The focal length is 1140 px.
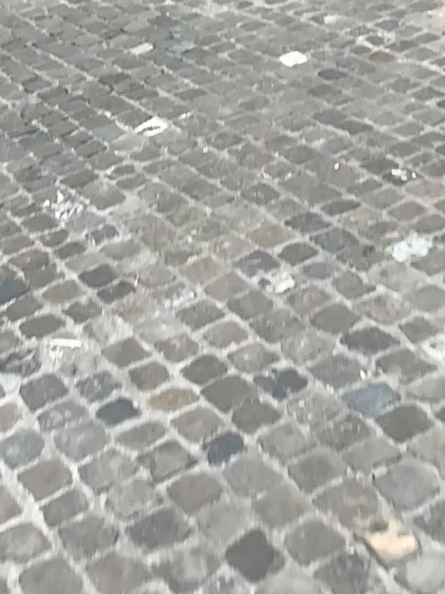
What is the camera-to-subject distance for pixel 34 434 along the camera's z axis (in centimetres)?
228

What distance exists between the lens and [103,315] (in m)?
2.60

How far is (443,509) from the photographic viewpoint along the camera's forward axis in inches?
77.3

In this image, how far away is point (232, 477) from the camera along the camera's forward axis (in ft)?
6.87

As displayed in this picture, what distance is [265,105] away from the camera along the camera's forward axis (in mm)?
3469

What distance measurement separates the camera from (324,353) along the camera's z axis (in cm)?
237

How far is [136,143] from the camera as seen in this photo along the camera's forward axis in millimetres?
3347

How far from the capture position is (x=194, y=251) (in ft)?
9.13

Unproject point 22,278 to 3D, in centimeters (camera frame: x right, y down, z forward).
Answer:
(-49, -5, 278)

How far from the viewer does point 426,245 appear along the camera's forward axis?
2667 mm
